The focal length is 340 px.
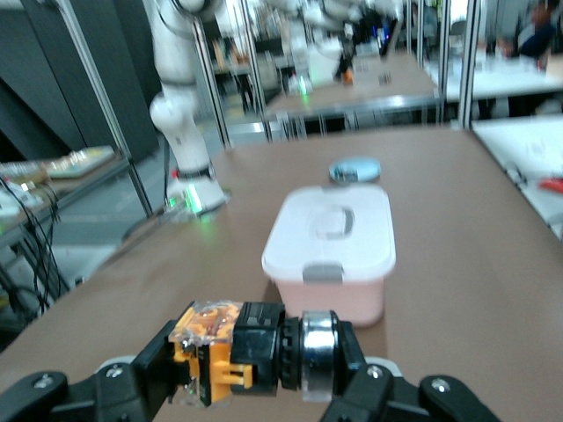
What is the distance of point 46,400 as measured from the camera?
9.7 cm

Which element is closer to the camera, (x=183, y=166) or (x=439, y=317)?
(x=439, y=317)

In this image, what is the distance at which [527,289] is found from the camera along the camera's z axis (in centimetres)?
65.9

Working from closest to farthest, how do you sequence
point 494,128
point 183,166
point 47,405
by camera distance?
point 47,405 → point 183,166 → point 494,128

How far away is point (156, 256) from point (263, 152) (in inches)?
31.97

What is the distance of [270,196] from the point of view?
1.198 meters

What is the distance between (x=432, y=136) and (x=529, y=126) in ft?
1.256

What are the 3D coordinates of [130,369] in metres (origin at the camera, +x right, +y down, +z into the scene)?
(-0.051, 0.052, 0.112)

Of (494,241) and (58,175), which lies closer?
(494,241)

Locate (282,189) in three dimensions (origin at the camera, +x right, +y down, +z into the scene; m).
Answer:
(-0.003, -0.084, 1.234)

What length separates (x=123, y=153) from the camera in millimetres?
2005

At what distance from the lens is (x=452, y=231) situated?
860 millimetres

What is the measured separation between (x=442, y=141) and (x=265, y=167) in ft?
2.437

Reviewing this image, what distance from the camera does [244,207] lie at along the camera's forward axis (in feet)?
3.790

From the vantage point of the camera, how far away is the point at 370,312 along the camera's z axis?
62.5cm

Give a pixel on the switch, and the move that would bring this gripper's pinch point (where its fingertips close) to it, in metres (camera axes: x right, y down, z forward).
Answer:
(234, 352), offset (-0.007, -0.008, -0.038)

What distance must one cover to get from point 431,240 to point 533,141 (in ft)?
2.522

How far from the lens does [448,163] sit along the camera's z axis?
1.210 m
